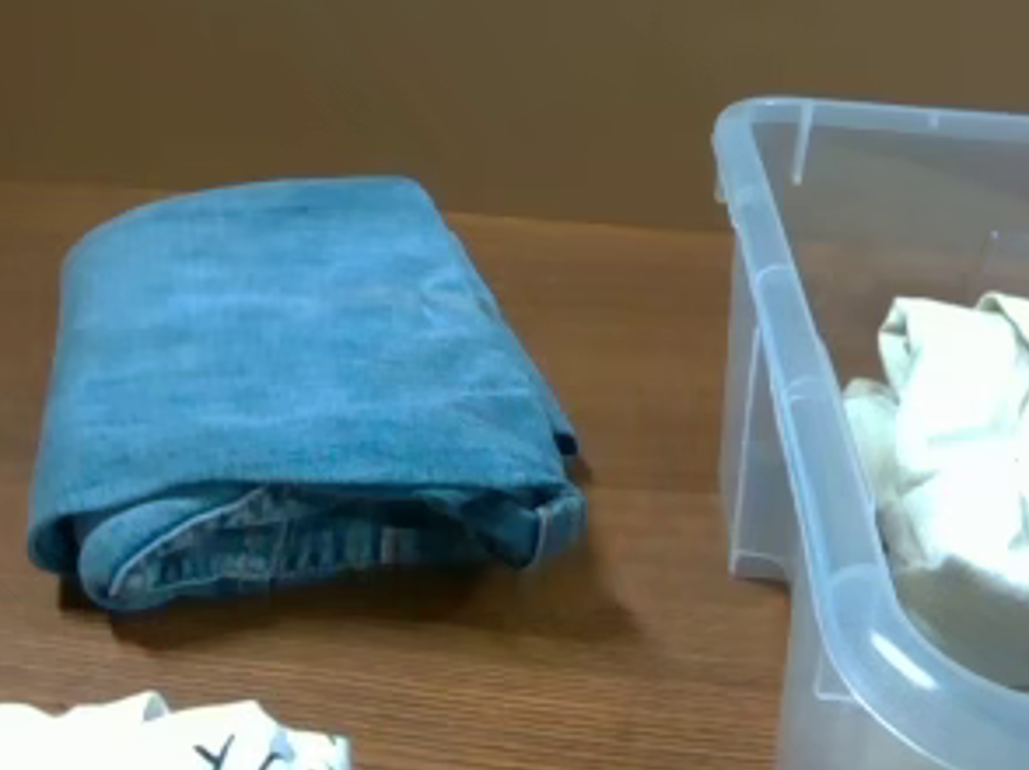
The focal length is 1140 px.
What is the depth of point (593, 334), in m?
0.514
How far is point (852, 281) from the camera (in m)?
0.396
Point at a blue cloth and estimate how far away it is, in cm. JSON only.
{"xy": [306, 418], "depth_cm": 35.9}
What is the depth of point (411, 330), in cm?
41.9
